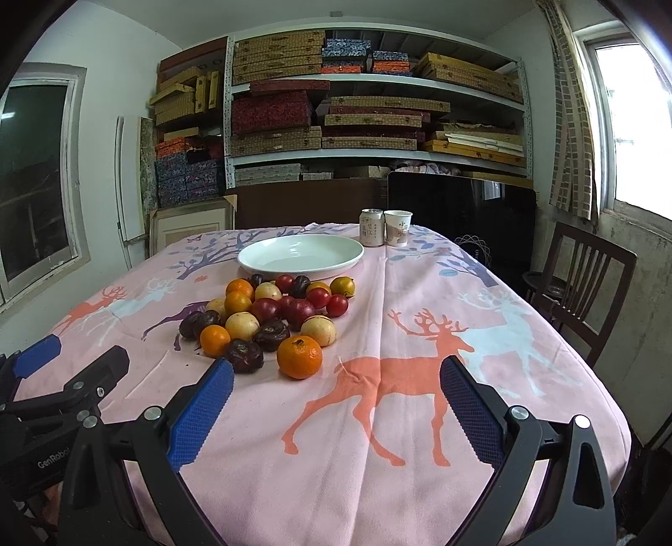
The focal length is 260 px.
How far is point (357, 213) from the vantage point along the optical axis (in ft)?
4.591

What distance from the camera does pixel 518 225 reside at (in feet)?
4.127

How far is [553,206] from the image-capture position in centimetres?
111.4

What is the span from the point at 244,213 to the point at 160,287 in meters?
1.065

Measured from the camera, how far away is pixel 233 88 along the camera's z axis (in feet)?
3.657

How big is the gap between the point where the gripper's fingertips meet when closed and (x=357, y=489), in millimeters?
96

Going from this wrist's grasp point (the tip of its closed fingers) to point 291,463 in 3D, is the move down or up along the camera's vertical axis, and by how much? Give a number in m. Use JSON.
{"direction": "down", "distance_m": 0.088}

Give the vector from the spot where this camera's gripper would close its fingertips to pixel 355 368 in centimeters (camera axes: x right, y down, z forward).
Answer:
(1.7, 4.6, 12.2)

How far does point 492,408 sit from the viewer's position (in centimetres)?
6.8

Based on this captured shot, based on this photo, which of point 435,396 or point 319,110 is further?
point 319,110

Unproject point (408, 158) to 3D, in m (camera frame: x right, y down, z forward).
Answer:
(0.407, -0.734, 1.320)

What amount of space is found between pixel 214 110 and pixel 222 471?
1.843m

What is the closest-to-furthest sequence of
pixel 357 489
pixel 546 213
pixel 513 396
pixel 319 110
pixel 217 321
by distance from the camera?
pixel 357 489 < pixel 513 396 < pixel 217 321 < pixel 546 213 < pixel 319 110

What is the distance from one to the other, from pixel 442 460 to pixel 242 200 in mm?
1523

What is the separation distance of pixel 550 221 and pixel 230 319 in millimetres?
1756

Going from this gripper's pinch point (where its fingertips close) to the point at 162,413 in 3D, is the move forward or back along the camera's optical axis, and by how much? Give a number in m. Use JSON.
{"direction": "back", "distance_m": 0.067}

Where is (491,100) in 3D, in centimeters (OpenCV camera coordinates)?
(97.1, -117.7, 109.7)

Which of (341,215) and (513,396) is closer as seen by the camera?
(513,396)

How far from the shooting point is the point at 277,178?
1394mm

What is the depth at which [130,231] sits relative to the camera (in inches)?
48.70

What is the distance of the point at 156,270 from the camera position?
20.63 inches

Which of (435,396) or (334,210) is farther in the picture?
(334,210)

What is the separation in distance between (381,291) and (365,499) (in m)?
0.324

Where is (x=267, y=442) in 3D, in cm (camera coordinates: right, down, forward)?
(-5.4, 12.0, 16.8)

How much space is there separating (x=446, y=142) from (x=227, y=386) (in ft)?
5.011

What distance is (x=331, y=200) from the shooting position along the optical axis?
1379mm

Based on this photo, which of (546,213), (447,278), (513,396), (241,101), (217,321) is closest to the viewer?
(513,396)
